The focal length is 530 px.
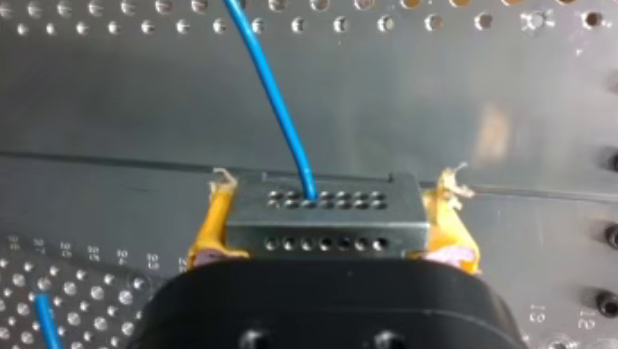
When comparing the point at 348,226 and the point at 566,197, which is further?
the point at 566,197

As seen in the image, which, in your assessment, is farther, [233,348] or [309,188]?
[309,188]

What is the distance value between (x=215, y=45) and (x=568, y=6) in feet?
0.511

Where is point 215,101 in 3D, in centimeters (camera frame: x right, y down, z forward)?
(-4.6, -3.7, 26.8)

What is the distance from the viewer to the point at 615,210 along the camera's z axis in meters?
0.217

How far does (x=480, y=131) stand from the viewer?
22.9cm

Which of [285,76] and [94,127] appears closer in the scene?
[285,76]

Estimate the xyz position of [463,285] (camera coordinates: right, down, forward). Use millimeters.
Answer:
(24, 17, 83)

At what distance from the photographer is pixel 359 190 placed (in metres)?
0.126

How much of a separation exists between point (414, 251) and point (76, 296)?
275 millimetres

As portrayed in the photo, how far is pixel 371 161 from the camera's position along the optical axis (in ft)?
0.814

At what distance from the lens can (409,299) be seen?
79mm

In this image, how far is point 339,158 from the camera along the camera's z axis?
0.830 feet

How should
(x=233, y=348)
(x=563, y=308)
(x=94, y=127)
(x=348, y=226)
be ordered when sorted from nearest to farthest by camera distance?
(x=233, y=348)
(x=348, y=226)
(x=563, y=308)
(x=94, y=127)

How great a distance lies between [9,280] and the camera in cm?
34.6

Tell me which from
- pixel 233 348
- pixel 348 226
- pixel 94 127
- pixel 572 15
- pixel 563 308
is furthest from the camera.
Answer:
pixel 94 127

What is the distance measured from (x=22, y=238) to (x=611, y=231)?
32.1 centimetres

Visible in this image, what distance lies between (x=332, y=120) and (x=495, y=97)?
73 mm

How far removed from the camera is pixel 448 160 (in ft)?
0.774

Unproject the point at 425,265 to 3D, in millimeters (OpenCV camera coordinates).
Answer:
(19, 15, 86)

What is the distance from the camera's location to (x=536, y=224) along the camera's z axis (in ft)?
0.754

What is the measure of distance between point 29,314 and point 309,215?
302mm

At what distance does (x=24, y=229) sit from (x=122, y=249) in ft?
0.232
